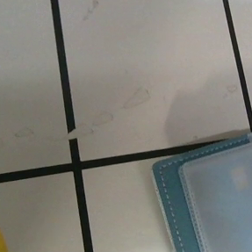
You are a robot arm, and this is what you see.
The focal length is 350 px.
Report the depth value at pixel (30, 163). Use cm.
Its depth is about 16.1 cm.
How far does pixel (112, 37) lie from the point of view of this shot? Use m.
It's roughly 0.181 m from the lens.
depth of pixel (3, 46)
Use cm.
Looks like 16.8 cm.
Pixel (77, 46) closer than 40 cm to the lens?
Yes.
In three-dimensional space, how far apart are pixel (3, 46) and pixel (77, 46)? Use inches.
Estimated: 1.3 in.
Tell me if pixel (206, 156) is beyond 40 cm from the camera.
No.
